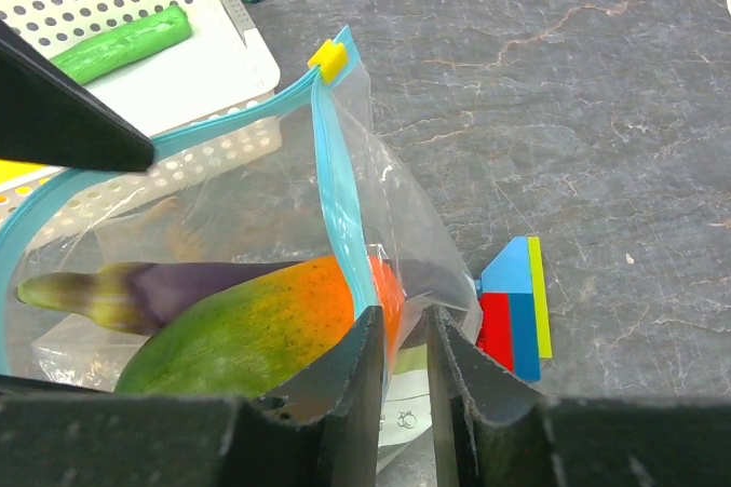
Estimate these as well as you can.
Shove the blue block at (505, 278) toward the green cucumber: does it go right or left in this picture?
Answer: Left.
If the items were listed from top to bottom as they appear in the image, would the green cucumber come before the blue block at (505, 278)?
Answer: Yes.
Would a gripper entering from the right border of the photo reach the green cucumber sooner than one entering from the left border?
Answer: No.
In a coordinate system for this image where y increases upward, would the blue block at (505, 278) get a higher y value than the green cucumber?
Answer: No.
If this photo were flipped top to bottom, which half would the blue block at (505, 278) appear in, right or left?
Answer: Right.
